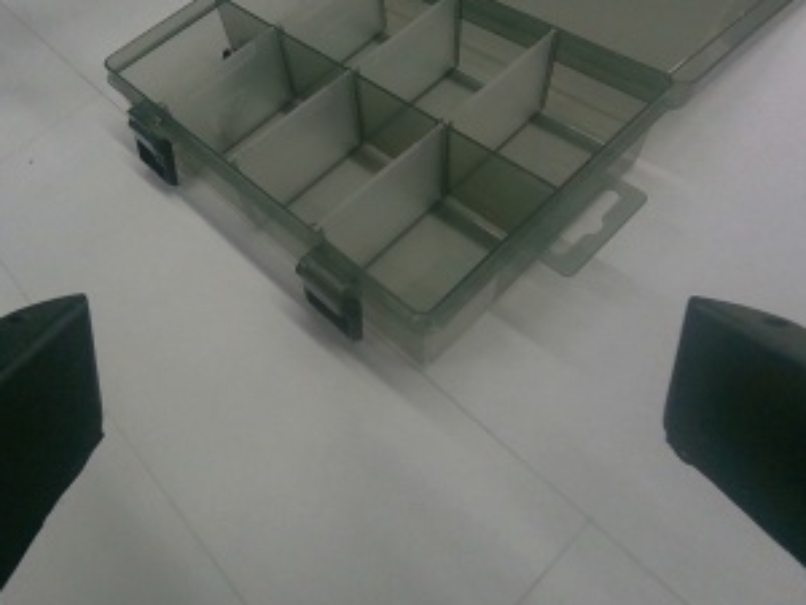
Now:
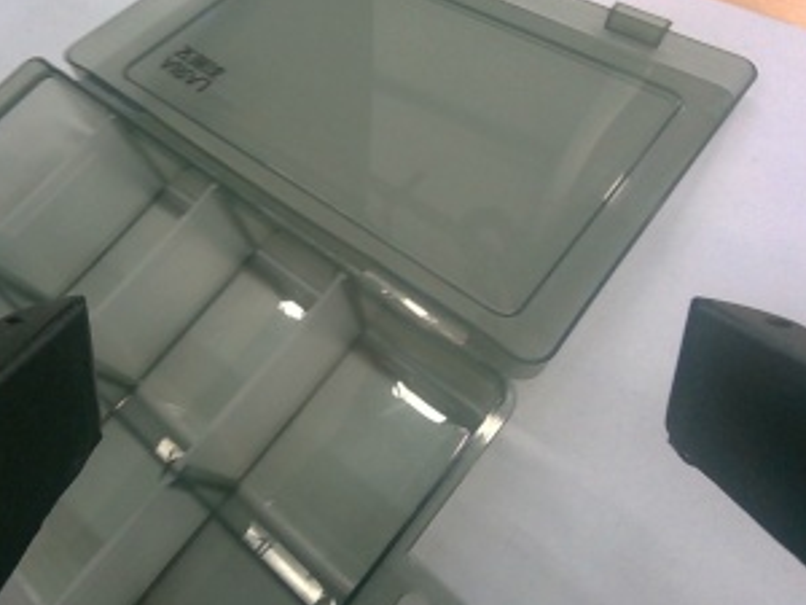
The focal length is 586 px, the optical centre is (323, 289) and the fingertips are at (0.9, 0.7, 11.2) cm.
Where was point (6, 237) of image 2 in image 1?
[301, 18]
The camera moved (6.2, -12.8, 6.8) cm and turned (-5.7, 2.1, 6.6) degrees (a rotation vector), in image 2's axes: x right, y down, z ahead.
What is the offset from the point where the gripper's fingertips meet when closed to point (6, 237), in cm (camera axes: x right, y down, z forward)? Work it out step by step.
Same point in image 1: (301, 18)
Lens distortion: small
Corrected for the turn = (301, 18) rotated by (5.7, -2.1, -6.6) degrees = (241, -51)
Shift in y = -51 - 237 = -288 px
Pixels from centre = -51 - 289 = -340 px
Depth = (focal length * move down - pixels from centre * move ahead) / shift = (586 * (-12.8) - (-340) * 6.8) / (-288) = (-7500.8 - (-2312)) / (-288) = -5188.8 / (-288) = 18.0 cm
Right of the camera = (x - centre x) * depth / focal length = (6 - 323) * 18.0 / 586 = -9.7 cm
Down from the camera = (y - centre y) * depth / focal length = (237 - 289) * 18.0 / 586 = -1.6 cm
Offset = (right, down, depth) - fingertips = (-9.7, -1.6, 18.0) - (0.9, 0.7, 11.2) = (-10.6, -2.3, 6.8) cm
Between the fingers? no
